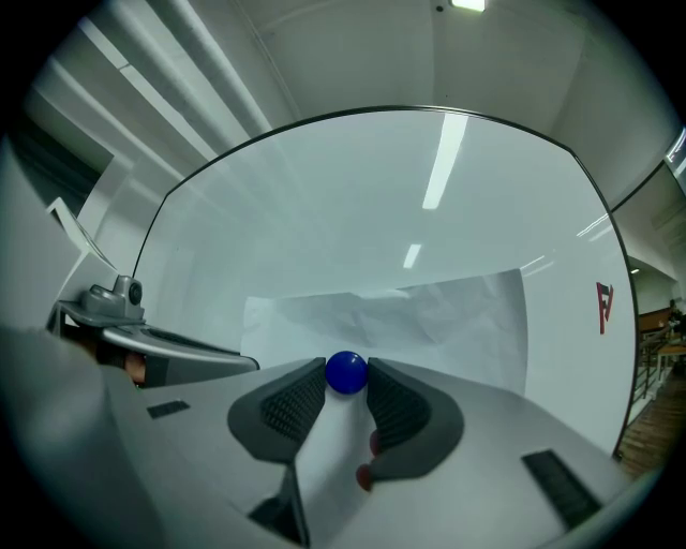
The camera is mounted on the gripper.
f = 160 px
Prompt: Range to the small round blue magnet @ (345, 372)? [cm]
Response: 10.4 cm

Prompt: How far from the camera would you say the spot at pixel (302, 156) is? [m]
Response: 0.193 m

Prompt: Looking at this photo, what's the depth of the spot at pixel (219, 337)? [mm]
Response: 136 mm

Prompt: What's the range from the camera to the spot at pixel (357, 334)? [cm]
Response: 11.0 cm

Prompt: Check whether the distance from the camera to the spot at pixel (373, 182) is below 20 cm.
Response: Yes

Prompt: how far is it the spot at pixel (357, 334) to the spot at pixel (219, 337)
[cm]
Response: 14.2 cm

